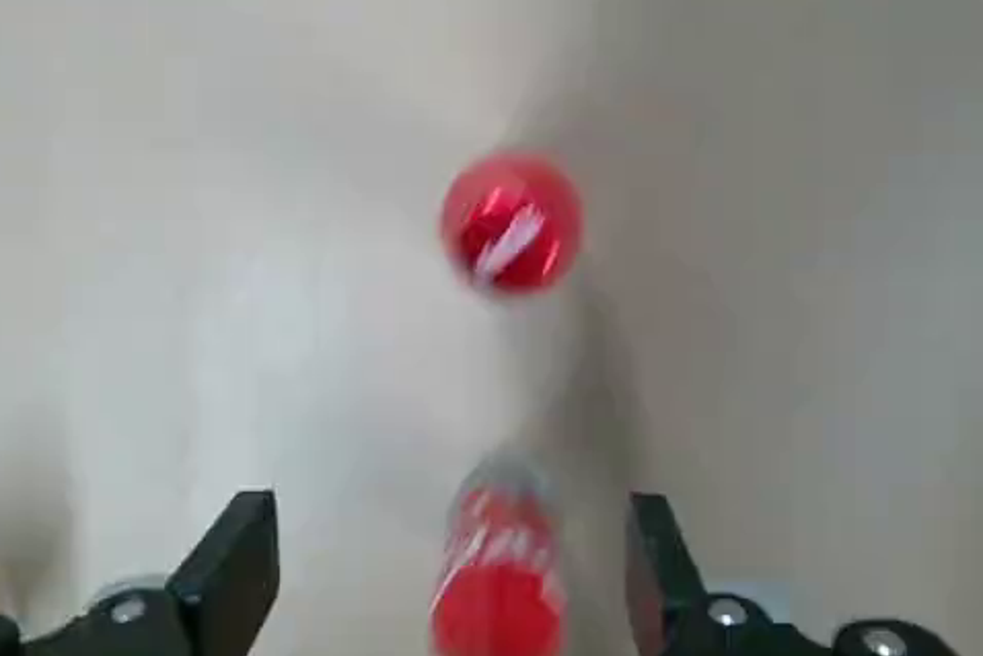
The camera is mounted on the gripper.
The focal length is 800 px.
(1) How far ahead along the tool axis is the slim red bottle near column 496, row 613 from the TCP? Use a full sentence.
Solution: The gripper's remaining advance to be level with the slim red bottle near column 496, row 613 is 9.9cm.
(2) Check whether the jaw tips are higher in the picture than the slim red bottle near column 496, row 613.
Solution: Yes.
